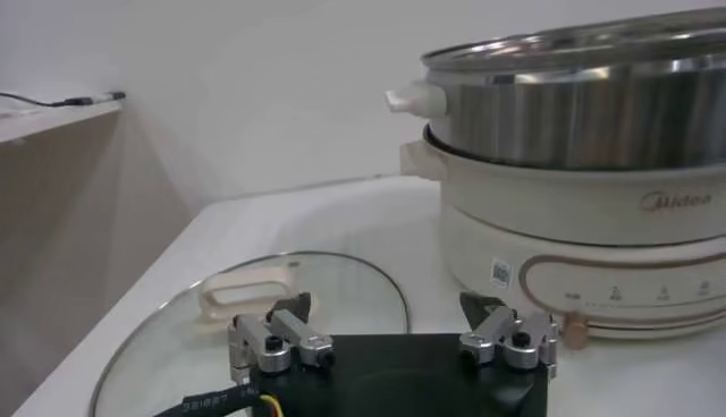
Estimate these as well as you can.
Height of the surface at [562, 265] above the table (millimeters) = 71
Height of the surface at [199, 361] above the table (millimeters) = 0
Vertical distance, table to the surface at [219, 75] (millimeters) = 217
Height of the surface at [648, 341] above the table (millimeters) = 0
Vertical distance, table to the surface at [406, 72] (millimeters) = 176
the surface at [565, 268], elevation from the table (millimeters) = 69
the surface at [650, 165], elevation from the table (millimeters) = 150
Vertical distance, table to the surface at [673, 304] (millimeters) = 43
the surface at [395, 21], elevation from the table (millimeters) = 255
